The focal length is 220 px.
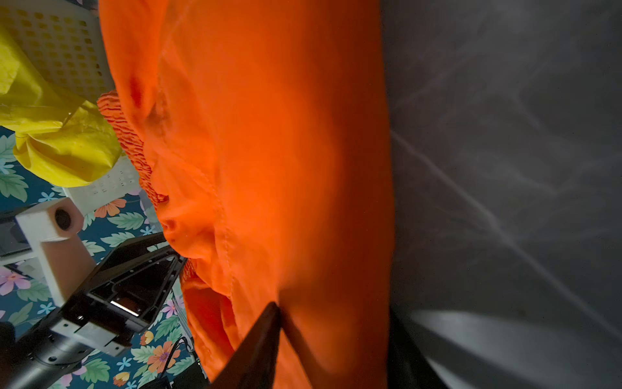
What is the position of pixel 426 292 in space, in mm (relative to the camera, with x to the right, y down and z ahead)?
(36, 35, 79)

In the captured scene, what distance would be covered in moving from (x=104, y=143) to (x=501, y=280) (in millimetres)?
466

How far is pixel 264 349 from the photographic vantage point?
0.071 meters

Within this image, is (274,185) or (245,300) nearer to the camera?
(274,185)

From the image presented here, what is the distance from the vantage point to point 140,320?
0.209 meters

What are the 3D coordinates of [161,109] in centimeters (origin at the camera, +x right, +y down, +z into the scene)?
(-7.9, -3.5, 10.4)

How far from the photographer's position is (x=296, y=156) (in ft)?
0.201

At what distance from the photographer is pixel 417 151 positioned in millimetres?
66

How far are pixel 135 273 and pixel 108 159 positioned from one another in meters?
0.226

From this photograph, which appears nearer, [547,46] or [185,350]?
[547,46]

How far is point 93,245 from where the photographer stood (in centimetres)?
59.4

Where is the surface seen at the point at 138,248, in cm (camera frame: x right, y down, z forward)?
(-21.1, 6.5, 24.5)

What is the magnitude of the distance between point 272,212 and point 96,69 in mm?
472

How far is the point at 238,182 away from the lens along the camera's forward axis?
8.2 cm

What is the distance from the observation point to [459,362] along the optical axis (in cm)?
7.7

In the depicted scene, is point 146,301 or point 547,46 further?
point 146,301

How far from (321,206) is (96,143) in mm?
423

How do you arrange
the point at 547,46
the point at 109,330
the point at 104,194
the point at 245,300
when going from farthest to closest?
the point at 104,194
the point at 109,330
the point at 245,300
the point at 547,46

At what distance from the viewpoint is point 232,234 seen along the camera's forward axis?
3.98 inches

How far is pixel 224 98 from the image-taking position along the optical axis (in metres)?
0.069

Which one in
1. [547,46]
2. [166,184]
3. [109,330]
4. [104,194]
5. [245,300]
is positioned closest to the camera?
[547,46]

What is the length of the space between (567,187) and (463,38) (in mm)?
39

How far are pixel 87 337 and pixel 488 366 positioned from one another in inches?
11.63
